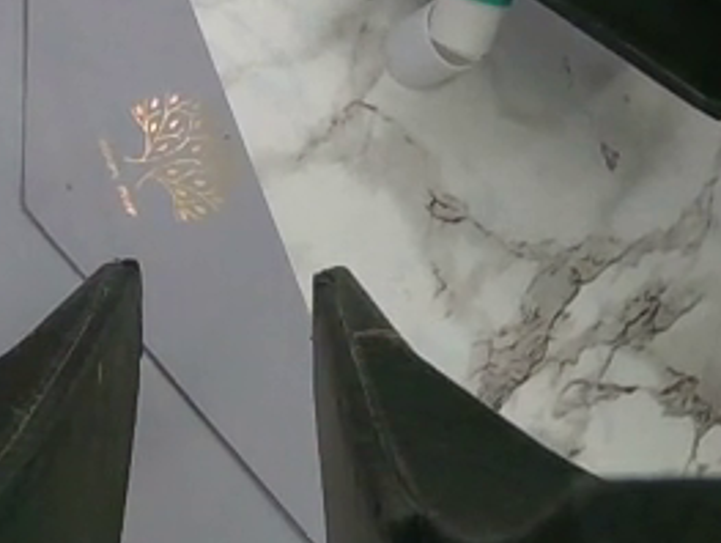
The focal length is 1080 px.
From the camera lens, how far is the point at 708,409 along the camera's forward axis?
1.127 feet

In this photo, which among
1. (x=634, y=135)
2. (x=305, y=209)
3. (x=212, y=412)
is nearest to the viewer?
(x=212, y=412)

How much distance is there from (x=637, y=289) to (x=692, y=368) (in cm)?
3.1

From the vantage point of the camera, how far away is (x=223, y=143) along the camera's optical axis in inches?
10.24

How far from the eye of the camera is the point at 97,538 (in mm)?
115

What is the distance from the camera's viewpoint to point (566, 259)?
320mm

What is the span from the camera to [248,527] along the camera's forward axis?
0.250 m

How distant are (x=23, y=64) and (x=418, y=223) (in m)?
0.113

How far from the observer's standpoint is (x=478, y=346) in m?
0.297

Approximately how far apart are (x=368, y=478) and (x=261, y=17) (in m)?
0.211

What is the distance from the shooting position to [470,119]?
1.010ft

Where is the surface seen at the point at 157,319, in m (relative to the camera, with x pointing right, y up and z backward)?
(-0.046, -0.011, -0.243)

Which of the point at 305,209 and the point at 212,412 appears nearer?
the point at 212,412

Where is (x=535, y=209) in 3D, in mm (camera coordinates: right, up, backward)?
(50, 18, -317)

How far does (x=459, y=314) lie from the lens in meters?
0.295

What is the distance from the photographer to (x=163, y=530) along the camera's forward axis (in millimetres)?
238

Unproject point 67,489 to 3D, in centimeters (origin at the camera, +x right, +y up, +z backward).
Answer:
(-2.7, -2.0, -9.8)

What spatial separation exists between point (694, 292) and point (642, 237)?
0.027 meters

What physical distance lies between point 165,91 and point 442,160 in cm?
8.4

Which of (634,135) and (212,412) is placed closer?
(212,412)

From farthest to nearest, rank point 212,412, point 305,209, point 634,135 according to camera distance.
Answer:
point 634,135 > point 305,209 > point 212,412

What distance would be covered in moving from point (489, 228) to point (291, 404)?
0.082 m
